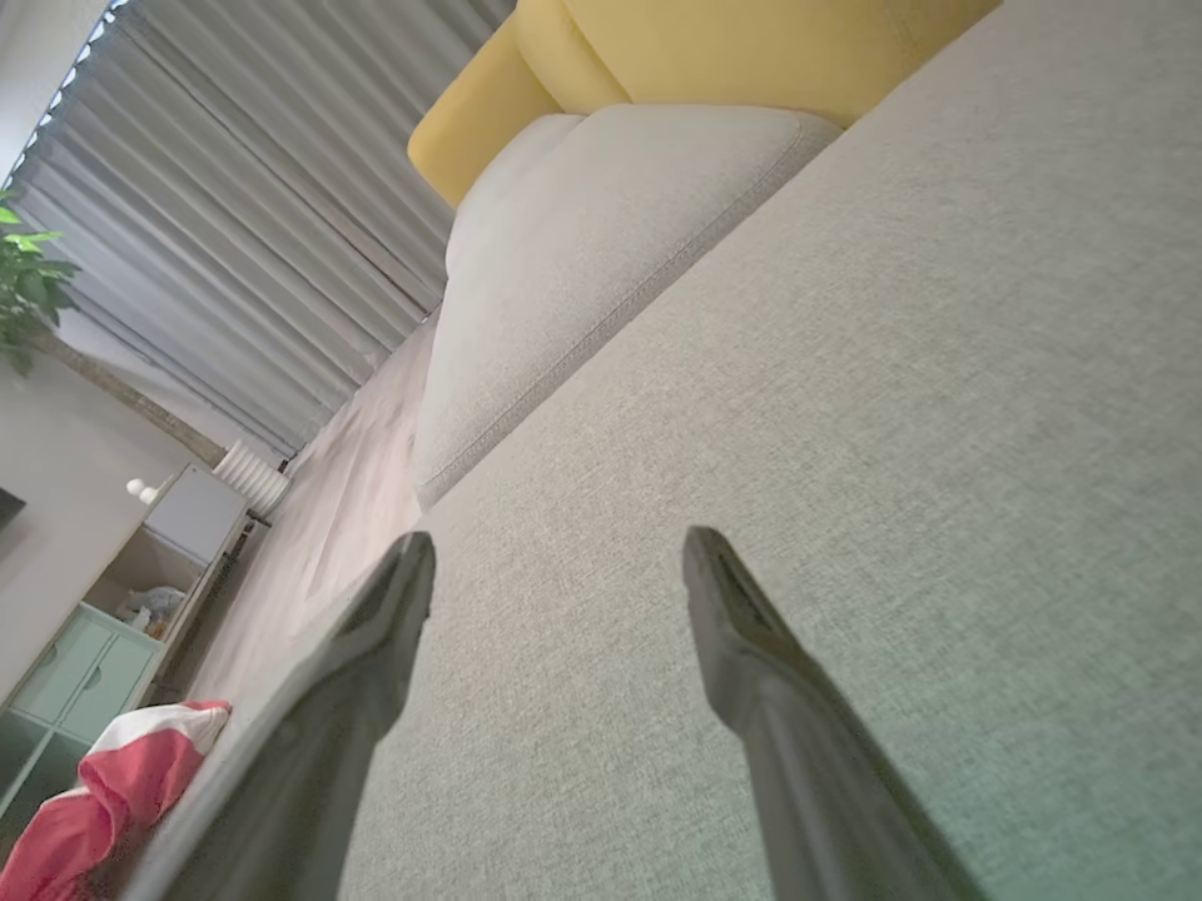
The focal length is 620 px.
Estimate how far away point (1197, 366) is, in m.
0.14
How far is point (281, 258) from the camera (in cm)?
342.4
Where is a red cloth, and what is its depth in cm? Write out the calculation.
Location: (90, 824)
Edges: (81, 784), (143, 836)
Apparent size = √((143 - 81)² + (836 - 784)²) = 81 px
Real size ≈ 6.0 cm
Depth = focal length × real size / apparent size = 620 × 6.0 / 81 = 45.9 cm
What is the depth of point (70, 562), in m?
2.54
